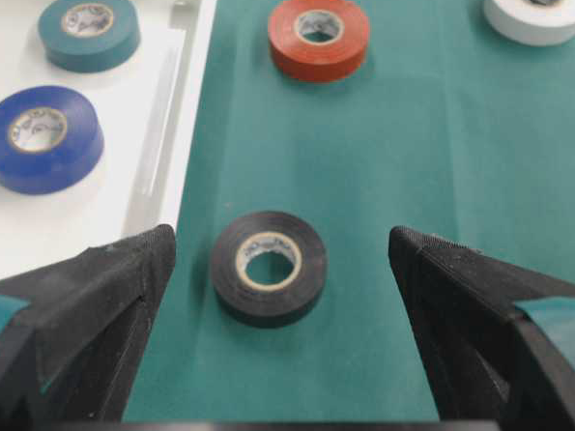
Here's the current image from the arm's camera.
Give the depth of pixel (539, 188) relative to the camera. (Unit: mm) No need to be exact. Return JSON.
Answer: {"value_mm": 393}
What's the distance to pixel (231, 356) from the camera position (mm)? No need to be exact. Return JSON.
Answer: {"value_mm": 333}
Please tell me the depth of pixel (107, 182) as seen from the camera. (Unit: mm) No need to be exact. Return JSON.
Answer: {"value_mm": 390}
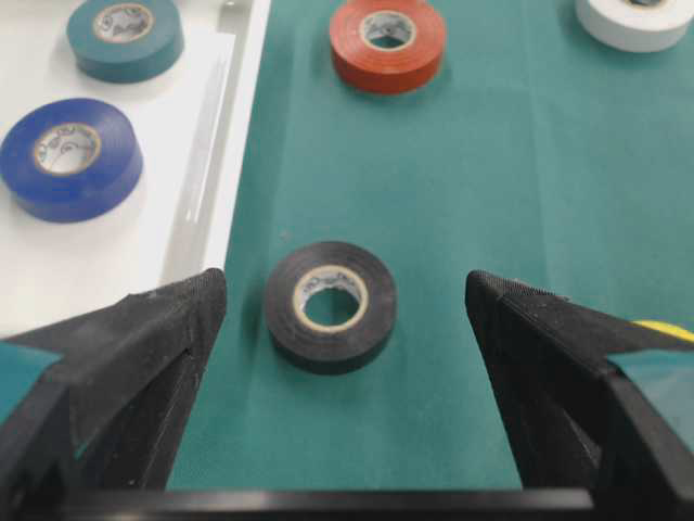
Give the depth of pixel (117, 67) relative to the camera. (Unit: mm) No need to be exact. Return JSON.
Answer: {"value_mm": 418}
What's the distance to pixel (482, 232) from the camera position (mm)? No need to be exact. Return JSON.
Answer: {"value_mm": 379}
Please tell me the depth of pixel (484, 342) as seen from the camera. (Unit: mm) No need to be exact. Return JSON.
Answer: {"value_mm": 153}
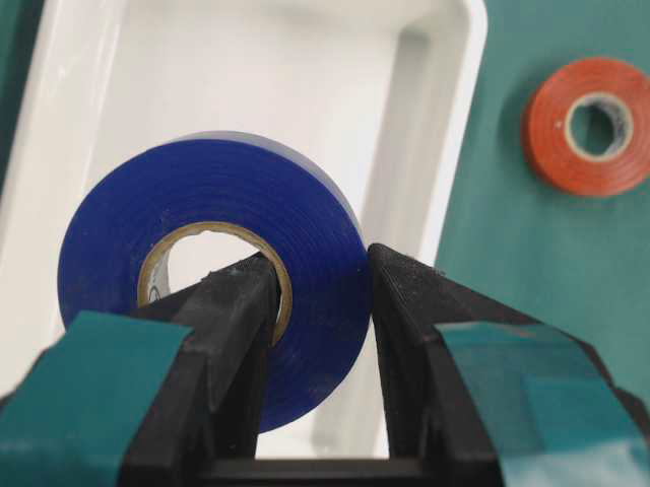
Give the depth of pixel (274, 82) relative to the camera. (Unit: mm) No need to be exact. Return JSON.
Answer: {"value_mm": 369}
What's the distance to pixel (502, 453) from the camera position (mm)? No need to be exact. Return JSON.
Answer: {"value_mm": 70}
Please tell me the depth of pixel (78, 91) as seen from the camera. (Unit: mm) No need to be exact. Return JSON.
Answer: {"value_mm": 357}
